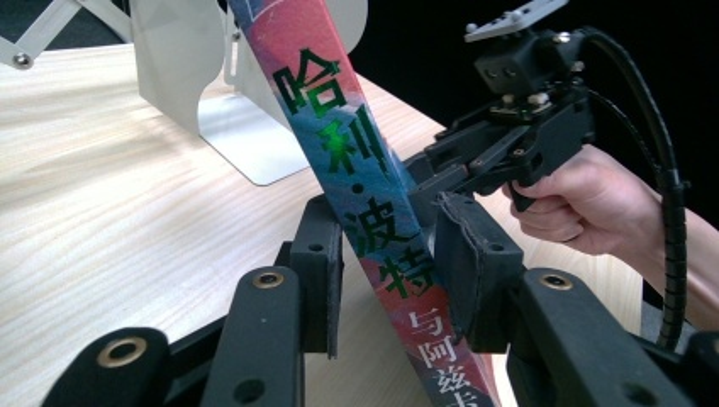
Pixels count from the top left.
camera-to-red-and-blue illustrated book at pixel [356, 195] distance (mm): 94
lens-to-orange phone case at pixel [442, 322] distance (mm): can't see any orange phone case
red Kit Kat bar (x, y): no red Kit Kat bar in view
